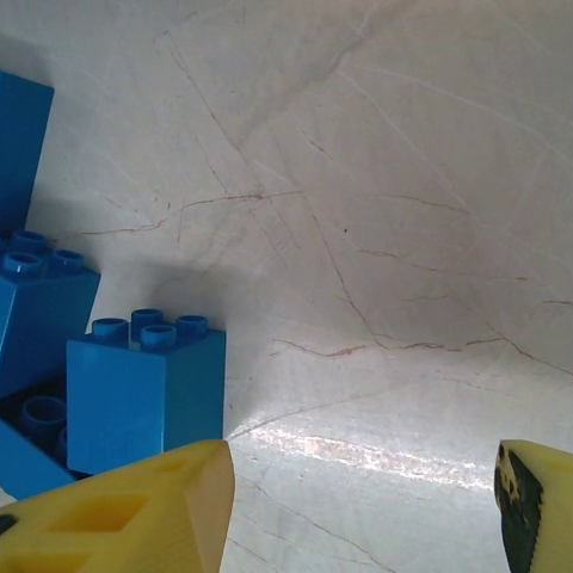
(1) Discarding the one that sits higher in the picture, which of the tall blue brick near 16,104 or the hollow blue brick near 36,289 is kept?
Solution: the hollow blue brick
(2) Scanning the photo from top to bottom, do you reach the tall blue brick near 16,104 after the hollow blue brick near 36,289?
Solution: no
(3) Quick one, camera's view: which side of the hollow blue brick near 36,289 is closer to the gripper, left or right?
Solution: right
